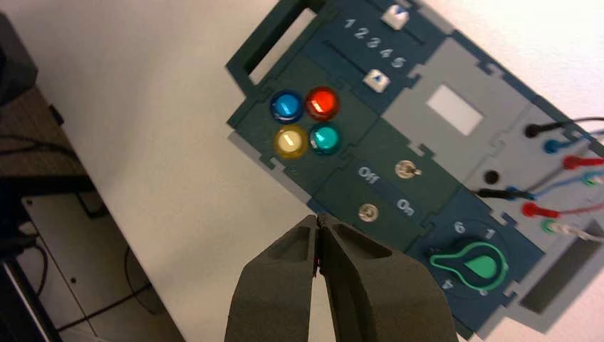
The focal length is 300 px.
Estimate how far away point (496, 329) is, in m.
0.359
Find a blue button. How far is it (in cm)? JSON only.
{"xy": [285, 105], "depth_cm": 28.0}
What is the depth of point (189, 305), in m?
0.382
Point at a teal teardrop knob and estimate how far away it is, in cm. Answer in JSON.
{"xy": [474, 263], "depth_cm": 26.0}
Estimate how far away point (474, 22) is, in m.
0.363
